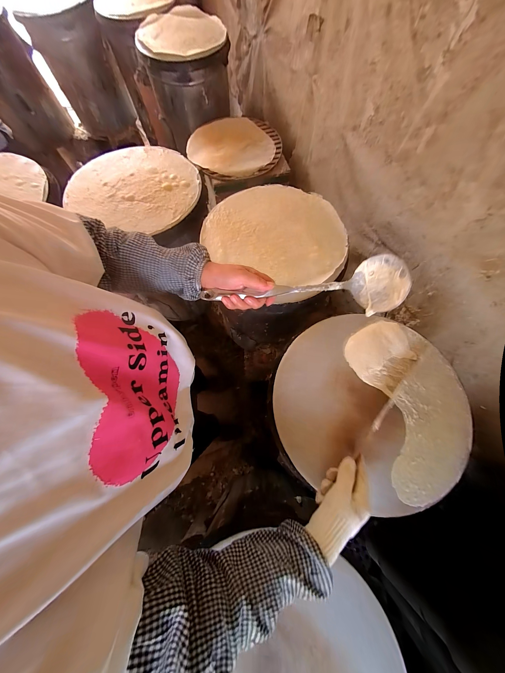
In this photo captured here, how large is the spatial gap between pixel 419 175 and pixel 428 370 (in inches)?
19.73

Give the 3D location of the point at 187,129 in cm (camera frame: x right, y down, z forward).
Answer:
(-35.4, -112.3, 122.5)

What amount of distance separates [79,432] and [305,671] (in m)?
0.502

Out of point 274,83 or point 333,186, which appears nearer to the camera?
point 333,186

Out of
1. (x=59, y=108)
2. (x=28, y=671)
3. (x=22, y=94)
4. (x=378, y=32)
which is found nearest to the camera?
(x=28, y=671)

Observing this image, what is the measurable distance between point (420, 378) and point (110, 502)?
56.0 cm

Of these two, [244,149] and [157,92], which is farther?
[157,92]

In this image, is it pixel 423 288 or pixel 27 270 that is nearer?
pixel 27 270

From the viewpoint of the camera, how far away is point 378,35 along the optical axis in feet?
1.835

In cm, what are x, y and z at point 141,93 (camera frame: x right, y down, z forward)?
(-64.5, -141.5, 131.1)

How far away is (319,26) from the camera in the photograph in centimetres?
69.5

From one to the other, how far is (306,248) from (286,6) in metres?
0.992

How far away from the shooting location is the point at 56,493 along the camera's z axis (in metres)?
0.179

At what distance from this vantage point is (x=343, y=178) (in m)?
0.852

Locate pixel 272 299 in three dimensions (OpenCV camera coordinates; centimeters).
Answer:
(3.5, -6.5, 39.6)

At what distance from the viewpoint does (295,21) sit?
0.789 meters

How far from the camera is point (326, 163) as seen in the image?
90.3 cm

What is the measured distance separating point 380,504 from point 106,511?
0.451 metres

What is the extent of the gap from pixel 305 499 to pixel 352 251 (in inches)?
34.40

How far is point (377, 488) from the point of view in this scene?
425 millimetres

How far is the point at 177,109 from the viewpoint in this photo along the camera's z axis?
45.50 inches

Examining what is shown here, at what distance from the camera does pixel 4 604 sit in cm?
14.1

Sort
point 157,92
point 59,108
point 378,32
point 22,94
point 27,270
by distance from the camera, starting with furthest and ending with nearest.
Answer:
point 59,108, point 22,94, point 157,92, point 378,32, point 27,270
